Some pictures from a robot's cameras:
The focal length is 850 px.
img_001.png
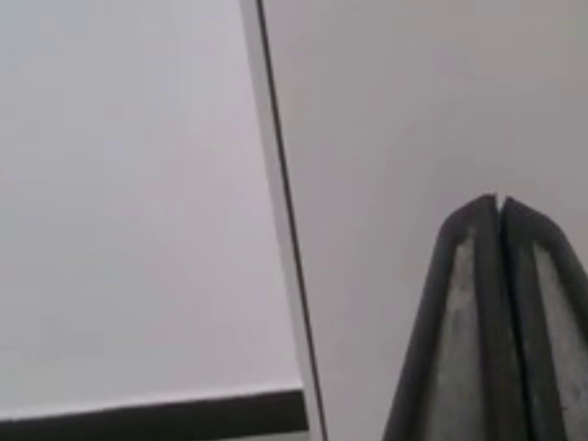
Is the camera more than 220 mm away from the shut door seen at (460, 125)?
Yes
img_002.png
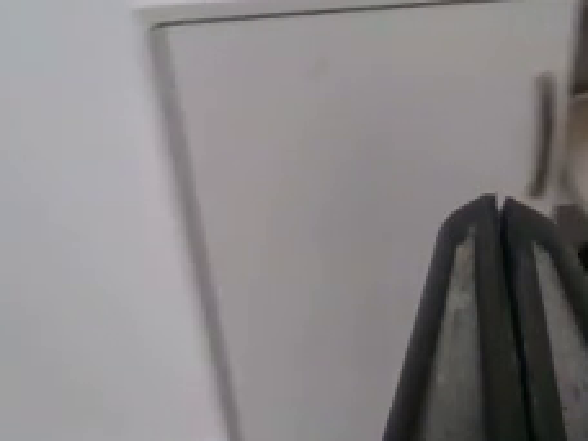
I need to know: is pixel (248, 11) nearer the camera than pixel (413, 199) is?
Yes
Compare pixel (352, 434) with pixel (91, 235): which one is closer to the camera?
Pixel (352, 434)
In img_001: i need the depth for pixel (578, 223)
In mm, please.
504 mm
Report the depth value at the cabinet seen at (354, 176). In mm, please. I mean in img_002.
475 mm
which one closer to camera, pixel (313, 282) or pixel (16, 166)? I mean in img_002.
Pixel (313, 282)
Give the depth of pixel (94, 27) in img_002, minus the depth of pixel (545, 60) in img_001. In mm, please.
235 mm
